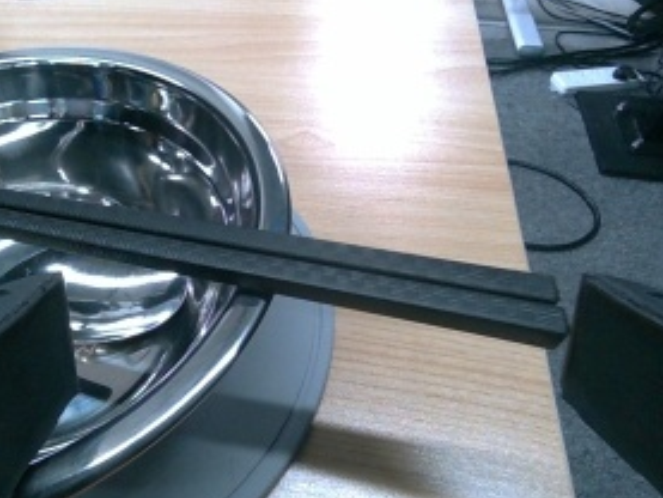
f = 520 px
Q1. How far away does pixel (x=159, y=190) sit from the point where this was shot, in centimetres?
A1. 15.3 centimetres

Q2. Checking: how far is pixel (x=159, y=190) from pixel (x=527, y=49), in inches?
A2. 61.3 inches

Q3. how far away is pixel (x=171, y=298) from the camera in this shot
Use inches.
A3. 5.4 inches

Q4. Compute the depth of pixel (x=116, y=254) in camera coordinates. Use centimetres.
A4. 9.9 centimetres

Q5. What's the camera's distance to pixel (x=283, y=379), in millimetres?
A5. 138 millimetres

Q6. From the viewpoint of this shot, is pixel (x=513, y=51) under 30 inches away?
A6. No

